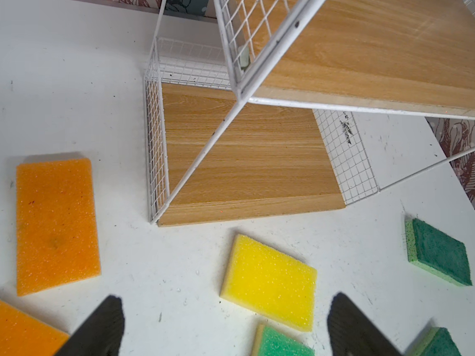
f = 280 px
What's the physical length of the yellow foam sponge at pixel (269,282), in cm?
11.6
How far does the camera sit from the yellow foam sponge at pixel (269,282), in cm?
33.5
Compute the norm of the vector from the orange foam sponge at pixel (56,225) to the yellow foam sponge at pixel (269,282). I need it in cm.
23.8
